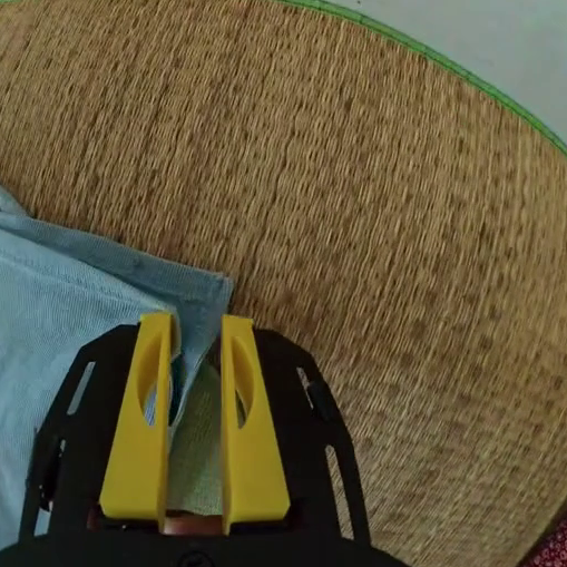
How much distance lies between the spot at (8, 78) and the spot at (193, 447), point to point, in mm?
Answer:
323 millimetres.
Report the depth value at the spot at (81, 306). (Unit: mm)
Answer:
163 millimetres.
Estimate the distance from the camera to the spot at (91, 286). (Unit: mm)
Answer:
164 millimetres.
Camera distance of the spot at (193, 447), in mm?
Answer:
185 millimetres.
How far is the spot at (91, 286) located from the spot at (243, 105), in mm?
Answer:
147 millimetres.
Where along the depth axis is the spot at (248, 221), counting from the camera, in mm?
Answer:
186 millimetres.
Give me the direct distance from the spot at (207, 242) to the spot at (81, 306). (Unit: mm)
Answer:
88 millimetres.
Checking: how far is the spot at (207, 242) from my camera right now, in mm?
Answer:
184 millimetres.
